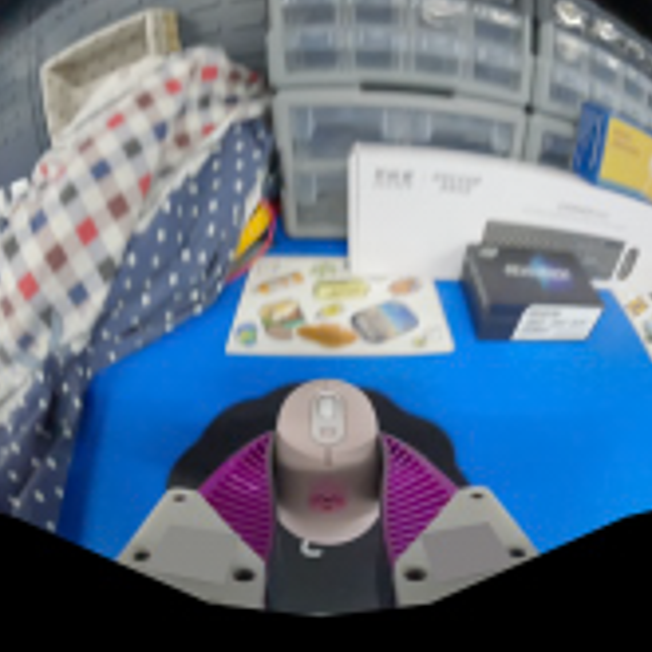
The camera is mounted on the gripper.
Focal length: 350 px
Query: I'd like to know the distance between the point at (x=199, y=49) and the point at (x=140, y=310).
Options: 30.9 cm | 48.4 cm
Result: 30.9 cm
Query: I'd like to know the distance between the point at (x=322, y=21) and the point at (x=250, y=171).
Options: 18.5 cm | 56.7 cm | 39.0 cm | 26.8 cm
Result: 18.5 cm
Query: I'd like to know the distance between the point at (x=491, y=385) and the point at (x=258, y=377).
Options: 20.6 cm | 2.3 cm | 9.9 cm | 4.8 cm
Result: 20.6 cm
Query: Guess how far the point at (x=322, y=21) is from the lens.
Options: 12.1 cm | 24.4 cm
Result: 24.4 cm
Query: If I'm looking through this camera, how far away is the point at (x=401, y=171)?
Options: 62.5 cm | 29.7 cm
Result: 29.7 cm
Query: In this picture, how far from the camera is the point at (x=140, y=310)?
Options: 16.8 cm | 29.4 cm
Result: 29.4 cm
